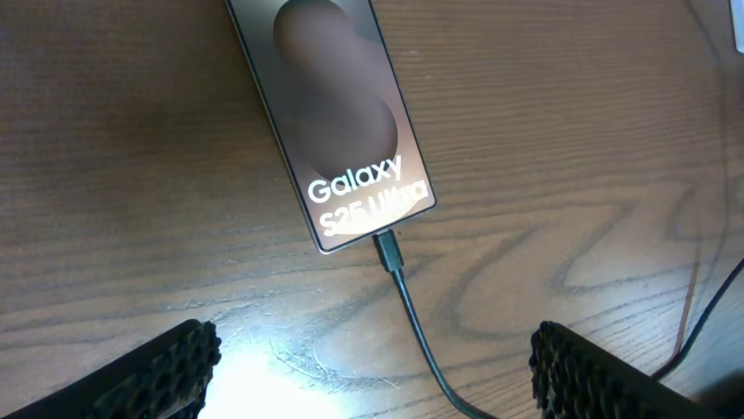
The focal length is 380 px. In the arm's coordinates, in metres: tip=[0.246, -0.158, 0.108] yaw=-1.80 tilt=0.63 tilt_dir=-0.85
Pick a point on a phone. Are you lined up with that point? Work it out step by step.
Phone: at (310, 40)
Spot straight below the gripper: (286, 281)
Offset right in the picture ≈ 0.008 m
Offset up in the picture ≈ 0.130 m
Picture right, in the arm's axes = (cos(yaw), sin(yaw)) = (cos(-1.80), sin(-1.80)) = (-0.227, -0.974)
Picture up, in the arm's axes = (-sin(yaw), cos(yaw)) = (0.974, -0.227)
Move = offset right · picture right + offset up · picture up = 0.008 · (-0.227, -0.974) + 0.130 · (0.974, -0.227) = (0.125, -0.037) m
Target = tip + move = (0.246, -0.158) + (0.125, -0.037) = (0.371, -0.195) m
Length of the move = √(0.125² + (-0.037)²) = 0.130 m
Lined up (within 0.02 m)? 0.130 ≥ 0.02, so no
